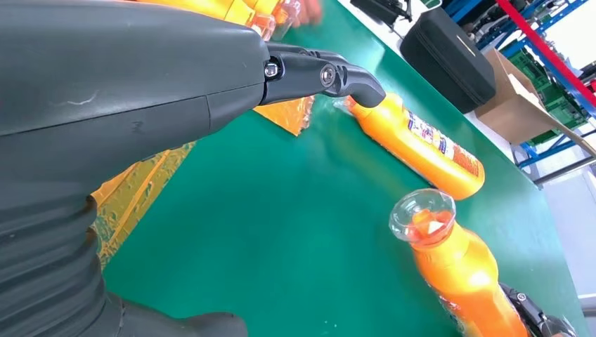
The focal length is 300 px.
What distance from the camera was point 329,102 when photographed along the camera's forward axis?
45.6 centimetres
